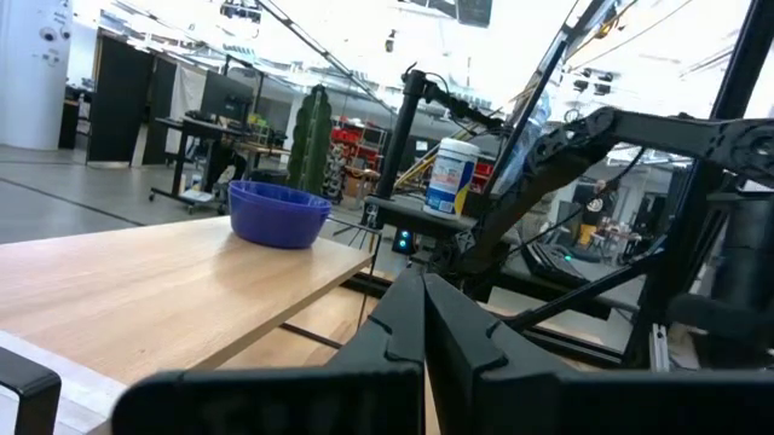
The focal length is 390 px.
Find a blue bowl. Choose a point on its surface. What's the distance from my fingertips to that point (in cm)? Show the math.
Where the fingertips would meet: at (426, 290), depth ≈ 11.0 cm
Blue bowl: at (278, 213), depth ≈ 42.8 cm
Ahead = object depth − fingertip depth = 42.8 − 11.0 = 31.8 cm
Right of the fingertips ≈ -13.2 cm
Down from the fingertips ≈ -2.8 cm
Distance = √(ahead² + right² + down²) = √(31.8² + (-13.2)² + (-2.8)²) = 34.5 cm
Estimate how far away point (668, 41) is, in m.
3.317
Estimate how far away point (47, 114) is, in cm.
345.8
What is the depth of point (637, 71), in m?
3.478
